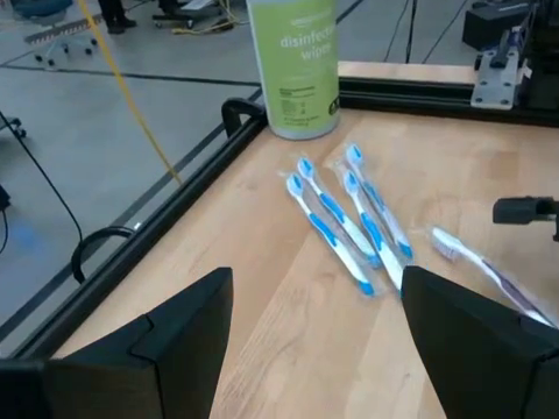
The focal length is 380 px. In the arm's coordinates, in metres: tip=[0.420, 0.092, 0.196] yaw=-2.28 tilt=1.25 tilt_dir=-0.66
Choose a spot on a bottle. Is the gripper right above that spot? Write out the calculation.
Bottle: pixel (294, 25)
Where the gripper would land: below the picture
Error right in the picture ~ 0.001 m
Error up in the picture ~ 0.396 m
Picture right, in the arm's axes = (cos(yaw), sin(yaw)) = (cos(-2.28), sin(-2.28)) = (-0.651, -0.759)
Picture up, in the arm's axes = (-sin(yaw), cos(yaw)) = (0.759, -0.651)
Move = error right * picture right + error up * picture up = 0.001 * (-0.651, -0.759) + 0.396 * (0.759, -0.651) = (0.300, -0.259) m
Goal = tip + move = (0.420, 0.092) + (0.300, -0.259) = (0.720, -0.167) m
Distance to move = sqrt(0.300**2 + (-0.259)**2) = 0.396 m
Lined up (within 0.02 m)? 0.396 >= 0.02, so no
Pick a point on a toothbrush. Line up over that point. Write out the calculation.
Toothbrush: pixel (294, 180)
Where the gripper would land: below the picture
Error right in the picture ~ -0.018 m
Error up in the picture ~ 0.302 m
Picture right, in the arm's axes = (cos(yaw), sin(yaw)) = (cos(-2.28), sin(-2.28)) = (-0.651, -0.759)
Picture up, in the arm's axes = (-sin(yaw), cos(yaw)) = (0.759, -0.651)
Move = error right * picture right + error up * picture up = -0.018 * (-0.651, -0.759) + 0.302 * (0.759, -0.651) = (0.241, -0.183) m
Goal = tip + move = (0.420, 0.092) + (0.241, -0.183) = (0.661, -0.091) m
Distance to move = sqrt(0.241**2 + (-0.183)**2) = 0.303 m
Lined up before moving (within 0.02 m)? 0.303 >= 0.02, so no
